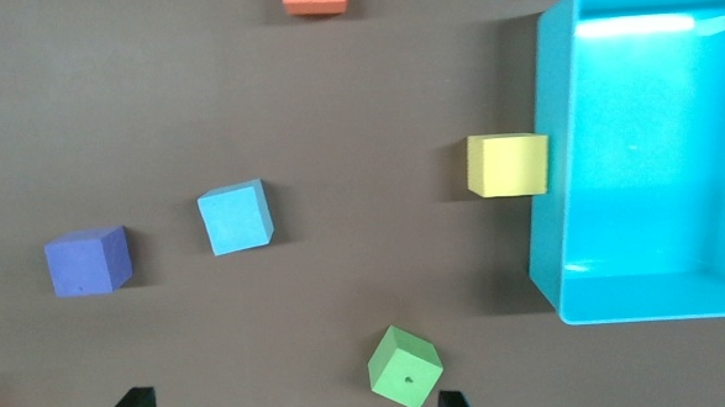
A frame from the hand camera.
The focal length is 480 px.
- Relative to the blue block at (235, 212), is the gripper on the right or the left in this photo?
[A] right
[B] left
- [A] right
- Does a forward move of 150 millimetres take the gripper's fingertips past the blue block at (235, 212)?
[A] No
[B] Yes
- [A] No
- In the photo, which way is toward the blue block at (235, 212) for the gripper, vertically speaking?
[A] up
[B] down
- [A] up
